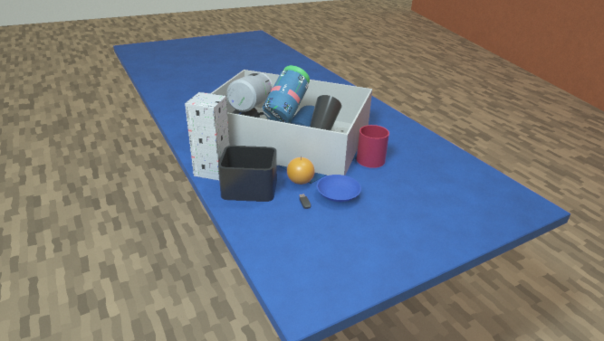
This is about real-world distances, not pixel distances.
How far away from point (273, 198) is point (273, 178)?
0.049 meters

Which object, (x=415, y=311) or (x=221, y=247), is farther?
(x=221, y=247)

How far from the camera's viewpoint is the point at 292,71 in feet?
3.581

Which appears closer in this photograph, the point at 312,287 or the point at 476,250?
the point at 312,287

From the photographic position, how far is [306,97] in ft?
4.286

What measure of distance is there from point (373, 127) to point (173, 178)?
135.7 cm

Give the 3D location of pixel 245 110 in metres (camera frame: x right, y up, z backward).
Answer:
(-0.147, 0.158, -1.148)

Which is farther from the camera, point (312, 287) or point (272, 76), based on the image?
point (272, 76)

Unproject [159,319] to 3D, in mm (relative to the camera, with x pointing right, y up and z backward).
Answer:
(-471, -495, -1476)

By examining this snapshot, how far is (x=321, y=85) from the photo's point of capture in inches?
50.02

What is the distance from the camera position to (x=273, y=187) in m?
0.965

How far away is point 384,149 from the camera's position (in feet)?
3.540

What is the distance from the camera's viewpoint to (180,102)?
55.23 inches

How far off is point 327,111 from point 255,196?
28.2 centimetres

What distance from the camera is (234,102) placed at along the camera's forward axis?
45.06 inches

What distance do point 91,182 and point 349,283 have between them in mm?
1764

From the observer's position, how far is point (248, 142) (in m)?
1.091
